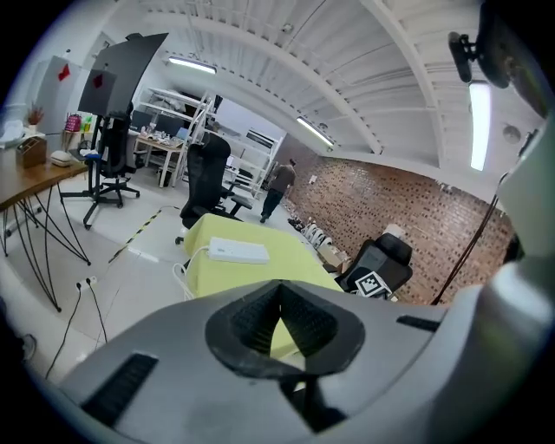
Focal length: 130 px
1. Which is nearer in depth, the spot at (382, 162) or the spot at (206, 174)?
spot at (206, 174)
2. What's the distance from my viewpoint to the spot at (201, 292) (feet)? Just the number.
0.9
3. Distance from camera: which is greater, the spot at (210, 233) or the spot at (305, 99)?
spot at (305, 99)
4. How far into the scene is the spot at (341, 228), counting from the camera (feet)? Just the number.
9.4
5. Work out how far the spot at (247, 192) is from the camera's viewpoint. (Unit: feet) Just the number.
12.3
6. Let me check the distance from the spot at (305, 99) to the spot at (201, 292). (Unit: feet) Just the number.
11.7
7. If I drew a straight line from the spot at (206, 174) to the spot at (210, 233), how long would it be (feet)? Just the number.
2.4
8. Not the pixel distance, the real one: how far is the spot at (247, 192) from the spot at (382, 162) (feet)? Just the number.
11.7
